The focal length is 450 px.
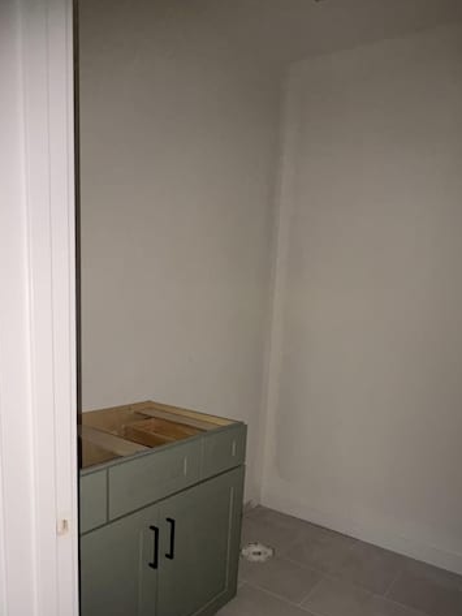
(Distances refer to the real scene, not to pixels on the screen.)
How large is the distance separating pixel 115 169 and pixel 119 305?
60cm

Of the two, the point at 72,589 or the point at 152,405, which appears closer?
the point at 72,589

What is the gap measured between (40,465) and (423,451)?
2.23m

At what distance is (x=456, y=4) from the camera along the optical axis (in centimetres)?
228

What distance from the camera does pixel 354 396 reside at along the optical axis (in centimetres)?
268

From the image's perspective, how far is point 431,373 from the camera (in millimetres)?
2394

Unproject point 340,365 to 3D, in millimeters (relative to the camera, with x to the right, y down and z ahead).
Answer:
(700, 382, 2752)

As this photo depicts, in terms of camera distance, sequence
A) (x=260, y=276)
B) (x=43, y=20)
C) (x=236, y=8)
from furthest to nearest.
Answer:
(x=260, y=276), (x=236, y=8), (x=43, y=20)

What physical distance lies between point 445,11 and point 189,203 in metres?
1.55

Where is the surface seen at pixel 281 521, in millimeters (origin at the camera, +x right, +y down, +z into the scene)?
(344, 1463, 2809)

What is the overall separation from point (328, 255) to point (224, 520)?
1718 mm

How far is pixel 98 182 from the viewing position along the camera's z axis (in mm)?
2166

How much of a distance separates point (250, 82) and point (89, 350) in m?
1.84

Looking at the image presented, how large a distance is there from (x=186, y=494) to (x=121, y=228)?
4.18 ft

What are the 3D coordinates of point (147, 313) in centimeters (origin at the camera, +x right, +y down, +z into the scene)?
(-42, 6, 240)

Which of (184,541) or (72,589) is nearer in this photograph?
(72,589)

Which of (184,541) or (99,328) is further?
(99,328)

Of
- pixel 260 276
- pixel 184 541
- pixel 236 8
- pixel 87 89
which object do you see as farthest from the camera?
pixel 260 276

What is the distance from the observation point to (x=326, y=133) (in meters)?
2.88

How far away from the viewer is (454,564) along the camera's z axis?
7.22 feet

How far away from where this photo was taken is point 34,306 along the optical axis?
0.79 meters

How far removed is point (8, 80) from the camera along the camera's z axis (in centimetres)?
77

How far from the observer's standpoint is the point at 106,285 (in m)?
2.20
